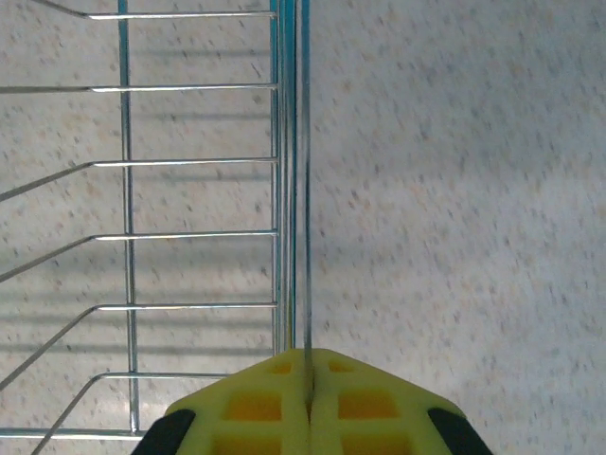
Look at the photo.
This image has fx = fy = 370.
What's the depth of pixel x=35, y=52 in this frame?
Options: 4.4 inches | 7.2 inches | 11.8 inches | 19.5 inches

7.2 inches

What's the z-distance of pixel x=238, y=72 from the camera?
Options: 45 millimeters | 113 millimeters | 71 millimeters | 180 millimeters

180 millimeters

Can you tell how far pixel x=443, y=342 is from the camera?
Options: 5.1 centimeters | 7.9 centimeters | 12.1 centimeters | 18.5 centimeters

18.5 centimeters

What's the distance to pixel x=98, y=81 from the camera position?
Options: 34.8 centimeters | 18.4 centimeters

18.4 centimeters

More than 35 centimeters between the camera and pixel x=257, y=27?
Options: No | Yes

No

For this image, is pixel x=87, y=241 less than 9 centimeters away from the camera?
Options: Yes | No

No

